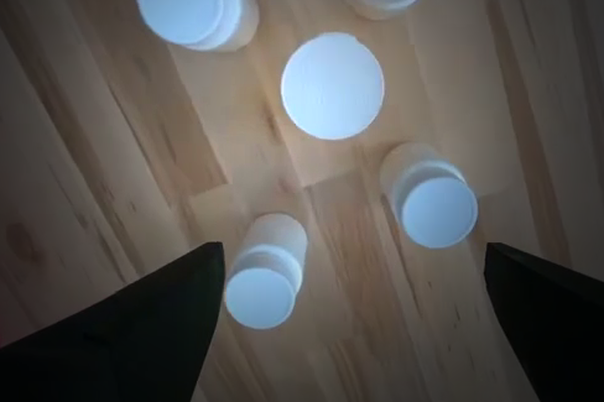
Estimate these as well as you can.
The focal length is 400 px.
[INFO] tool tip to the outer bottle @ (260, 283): 102 mm
